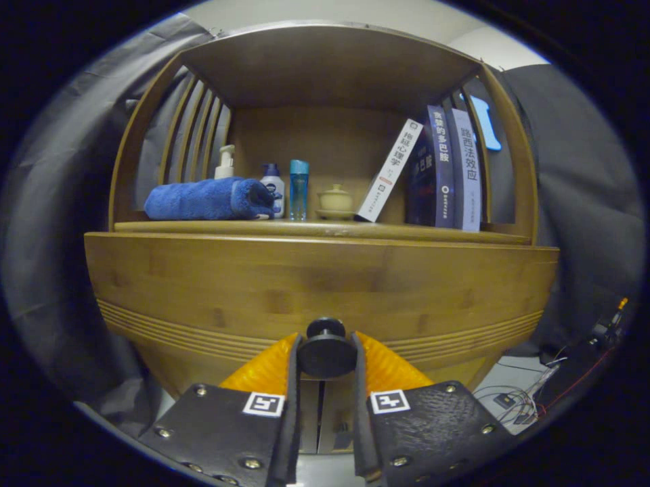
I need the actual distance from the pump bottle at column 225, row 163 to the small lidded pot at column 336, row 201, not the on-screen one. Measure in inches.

10.2 inches.

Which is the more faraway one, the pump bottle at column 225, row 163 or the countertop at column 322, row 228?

The pump bottle.

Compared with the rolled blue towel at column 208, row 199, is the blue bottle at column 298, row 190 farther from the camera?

Yep.

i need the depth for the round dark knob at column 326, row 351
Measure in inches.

4.5 inches.

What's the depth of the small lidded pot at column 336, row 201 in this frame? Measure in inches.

16.7 inches.

